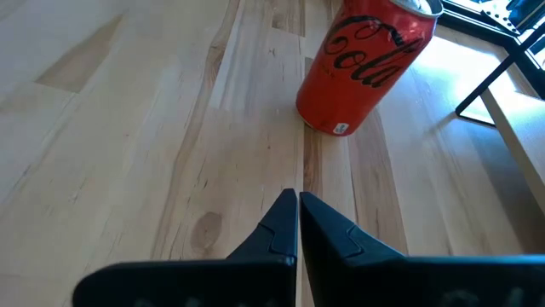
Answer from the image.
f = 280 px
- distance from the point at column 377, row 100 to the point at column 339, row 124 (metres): 0.037
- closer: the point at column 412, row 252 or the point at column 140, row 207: point at column 140, row 207
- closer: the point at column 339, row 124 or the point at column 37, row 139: point at column 37, row 139
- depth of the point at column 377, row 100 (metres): 0.232
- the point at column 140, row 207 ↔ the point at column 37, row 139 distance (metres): 0.084
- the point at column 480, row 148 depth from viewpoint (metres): 0.318
